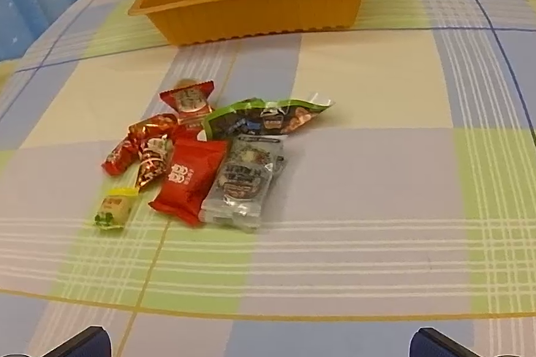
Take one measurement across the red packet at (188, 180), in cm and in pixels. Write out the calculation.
True size ≈ 6.3 cm
Endpoints: (174, 215), (205, 141)
Apparent size = √((205 - 174)² + (215 - 141)²) = 80 px
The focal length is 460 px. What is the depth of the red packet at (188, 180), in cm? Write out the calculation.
Depth = focal length × true size / apparent size = 460 × 6.3 / 80 = 36.2 cm
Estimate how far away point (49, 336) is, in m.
0.302
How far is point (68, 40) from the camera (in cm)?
61.2
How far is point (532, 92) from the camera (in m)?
0.367
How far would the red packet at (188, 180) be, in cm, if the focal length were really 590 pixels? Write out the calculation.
Depth = focal length × true size / apparent size = 590 × 6.3 / 80 = 46.5 cm
